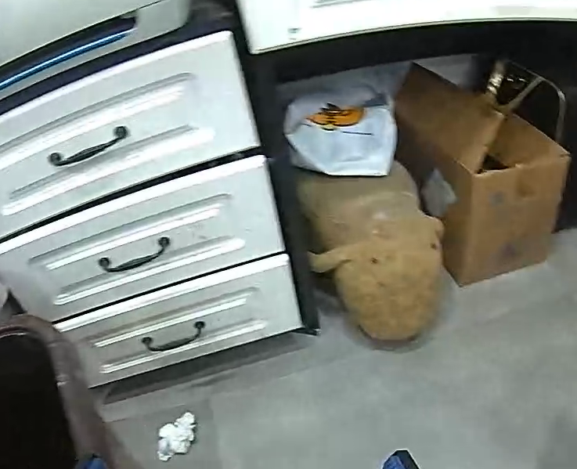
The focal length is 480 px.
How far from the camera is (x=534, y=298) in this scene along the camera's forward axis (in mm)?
908

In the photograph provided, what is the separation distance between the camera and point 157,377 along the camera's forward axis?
0.892m

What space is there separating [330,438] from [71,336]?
465 mm

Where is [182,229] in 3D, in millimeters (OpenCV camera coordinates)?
(-149, -10, 677)

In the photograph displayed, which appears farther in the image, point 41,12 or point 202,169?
point 202,169

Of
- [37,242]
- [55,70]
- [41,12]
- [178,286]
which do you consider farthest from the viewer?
[178,286]

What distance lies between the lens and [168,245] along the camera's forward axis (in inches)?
27.06

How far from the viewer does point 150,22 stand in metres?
0.508

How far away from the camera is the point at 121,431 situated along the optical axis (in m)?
0.803

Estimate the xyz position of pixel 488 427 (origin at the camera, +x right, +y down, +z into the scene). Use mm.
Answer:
(343, 304, 708)

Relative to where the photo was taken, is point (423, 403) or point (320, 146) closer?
point (423, 403)

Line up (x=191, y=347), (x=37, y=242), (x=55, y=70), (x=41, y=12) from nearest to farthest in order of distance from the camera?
(x=41, y=12)
(x=55, y=70)
(x=37, y=242)
(x=191, y=347)

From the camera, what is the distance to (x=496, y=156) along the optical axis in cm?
85.2

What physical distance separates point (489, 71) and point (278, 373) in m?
0.818

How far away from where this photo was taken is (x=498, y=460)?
25.97 inches

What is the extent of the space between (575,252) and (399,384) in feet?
1.871

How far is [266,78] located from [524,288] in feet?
2.258

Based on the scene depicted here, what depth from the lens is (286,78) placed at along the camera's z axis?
3.060 ft

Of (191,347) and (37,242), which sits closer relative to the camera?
(37,242)

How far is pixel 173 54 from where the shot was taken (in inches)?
21.46

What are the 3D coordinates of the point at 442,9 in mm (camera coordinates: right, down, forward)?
(211, -317, 589)

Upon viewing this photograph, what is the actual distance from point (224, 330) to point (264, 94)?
40.3cm

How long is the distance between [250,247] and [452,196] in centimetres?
41.0
